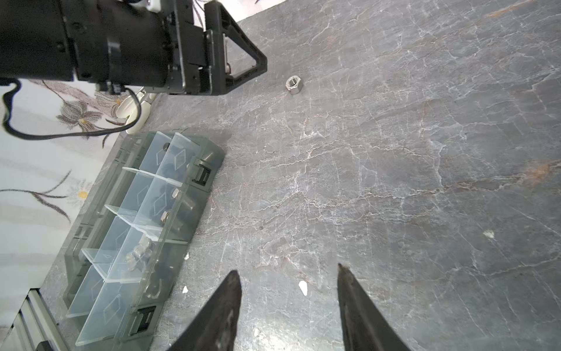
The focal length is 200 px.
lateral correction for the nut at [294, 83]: right
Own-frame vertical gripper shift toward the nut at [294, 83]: up
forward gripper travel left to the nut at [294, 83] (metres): 0.272
